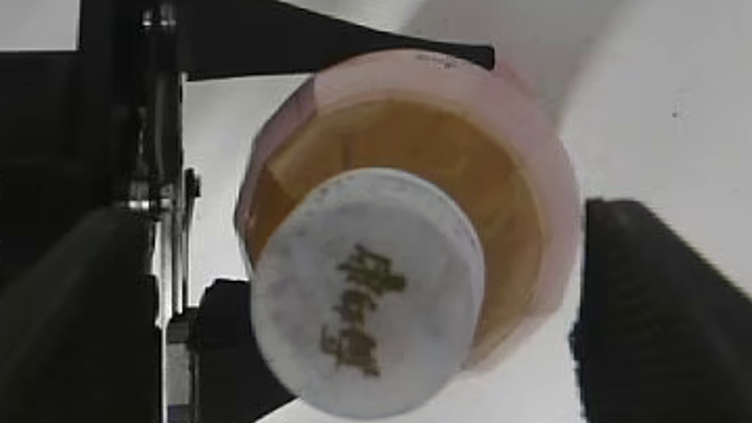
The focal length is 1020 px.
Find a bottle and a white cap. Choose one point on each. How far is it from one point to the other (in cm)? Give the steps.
Bottle: at (409, 206), depth ≈ 13.2 cm
White cap: at (367, 279), depth ≈ 12.9 cm
Gap in the image plane ≈ 1.0 cm
Depth gap = 13.2 − 12.9 = 0.3 cm
Distance = √(gap in the image plane² + depth gap²) = √(1.0² + 0.3²) = 1.0 cm
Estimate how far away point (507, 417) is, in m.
0.34
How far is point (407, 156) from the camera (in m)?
0.17
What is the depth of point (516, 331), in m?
0.17
